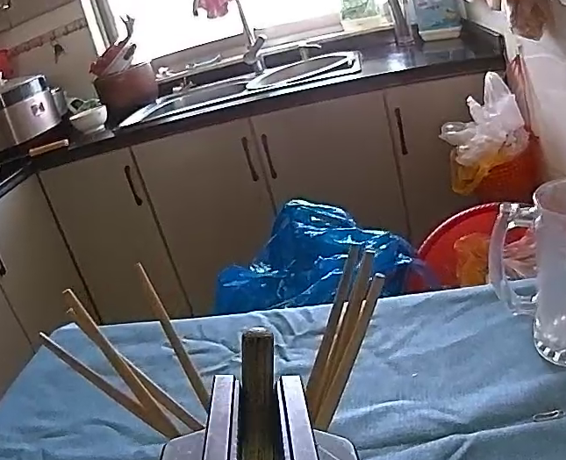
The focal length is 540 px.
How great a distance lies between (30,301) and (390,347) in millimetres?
1304

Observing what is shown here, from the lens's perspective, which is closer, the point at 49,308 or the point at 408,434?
the point at 408,434

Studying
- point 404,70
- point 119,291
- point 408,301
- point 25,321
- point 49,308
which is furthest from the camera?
point 119,291

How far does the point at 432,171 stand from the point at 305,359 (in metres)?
1.03

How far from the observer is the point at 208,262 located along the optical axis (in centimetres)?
167.2

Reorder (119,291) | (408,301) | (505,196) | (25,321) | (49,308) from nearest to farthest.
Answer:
(408,301), (505,196), (25,321), (49,308), (119,291)

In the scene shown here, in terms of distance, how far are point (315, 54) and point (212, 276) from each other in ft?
2.70

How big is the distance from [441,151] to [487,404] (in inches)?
42.89

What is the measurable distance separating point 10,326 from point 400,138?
1.21 m

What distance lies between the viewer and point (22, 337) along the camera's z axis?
1426 millimetres

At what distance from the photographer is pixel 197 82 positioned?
1.93 m

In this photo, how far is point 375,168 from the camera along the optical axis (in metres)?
1.47

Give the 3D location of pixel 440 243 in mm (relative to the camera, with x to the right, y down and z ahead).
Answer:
(281, 23, 936)

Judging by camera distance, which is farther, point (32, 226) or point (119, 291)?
point (119, 291)

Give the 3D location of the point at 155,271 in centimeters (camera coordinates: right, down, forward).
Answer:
(-41.3, 13.5, 171.8)

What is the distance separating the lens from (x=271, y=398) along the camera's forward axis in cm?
12.0

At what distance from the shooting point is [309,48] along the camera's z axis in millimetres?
1768

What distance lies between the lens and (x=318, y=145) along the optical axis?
1.46 m

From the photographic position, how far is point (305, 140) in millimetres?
1462

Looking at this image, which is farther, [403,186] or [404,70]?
[403,186]

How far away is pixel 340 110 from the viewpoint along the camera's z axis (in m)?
1.41

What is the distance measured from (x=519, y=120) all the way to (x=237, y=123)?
74.8 centimetres

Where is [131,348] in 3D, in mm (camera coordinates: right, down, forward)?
(-182, 143, 621)
